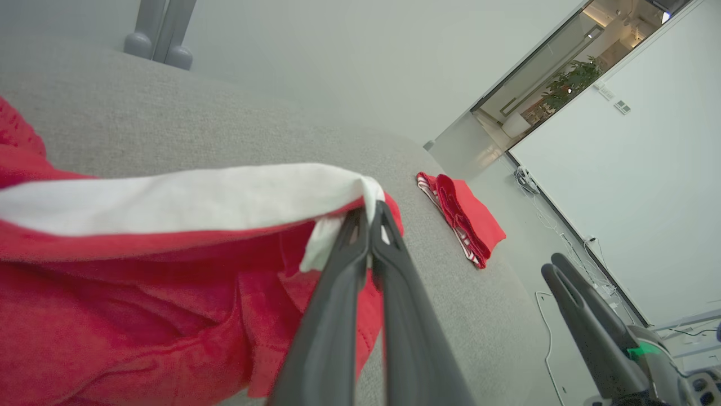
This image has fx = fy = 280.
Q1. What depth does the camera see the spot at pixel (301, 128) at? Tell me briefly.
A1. Around 0.345 m.

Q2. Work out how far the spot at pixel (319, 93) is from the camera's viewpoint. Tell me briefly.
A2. 0.734 m, roughly.

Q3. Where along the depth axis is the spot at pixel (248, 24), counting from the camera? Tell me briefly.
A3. Looks like 0.524 m.

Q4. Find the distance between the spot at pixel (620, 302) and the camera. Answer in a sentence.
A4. Its depth is about 2.598 m.

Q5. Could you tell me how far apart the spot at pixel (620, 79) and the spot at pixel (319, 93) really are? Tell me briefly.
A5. About 3.874 m.

